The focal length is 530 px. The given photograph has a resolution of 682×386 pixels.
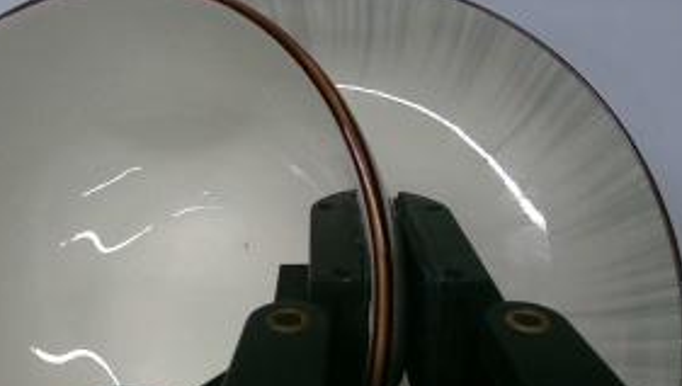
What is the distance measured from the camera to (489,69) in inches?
5.89

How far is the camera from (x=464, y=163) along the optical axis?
0.154 meters

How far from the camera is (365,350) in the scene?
0.074m

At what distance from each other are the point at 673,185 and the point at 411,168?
0.071 metres

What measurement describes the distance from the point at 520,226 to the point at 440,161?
1.16 inches

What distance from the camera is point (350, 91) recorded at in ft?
0.547

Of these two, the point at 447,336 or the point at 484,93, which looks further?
the point at 484,93

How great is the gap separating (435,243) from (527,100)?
0.256 feet

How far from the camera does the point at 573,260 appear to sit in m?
0.133

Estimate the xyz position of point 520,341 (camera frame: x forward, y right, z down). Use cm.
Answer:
(6.5, 2.2, 1.8)

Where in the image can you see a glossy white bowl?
(95, 251)

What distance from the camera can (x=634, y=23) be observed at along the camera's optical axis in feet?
0.544

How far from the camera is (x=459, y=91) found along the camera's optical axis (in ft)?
0.511

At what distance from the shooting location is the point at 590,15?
0.169 metres

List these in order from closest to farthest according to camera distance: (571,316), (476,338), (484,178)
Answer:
1. (476,338)
2. (571,316)
3. (484,178)

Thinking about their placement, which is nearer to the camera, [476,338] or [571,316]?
[476,338]

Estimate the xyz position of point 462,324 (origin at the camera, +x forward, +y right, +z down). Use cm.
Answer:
(7.4, 1.7, 1.9)

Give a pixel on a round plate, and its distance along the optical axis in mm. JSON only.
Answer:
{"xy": [544, 156], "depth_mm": 142}

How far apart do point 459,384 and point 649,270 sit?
0.222 ft
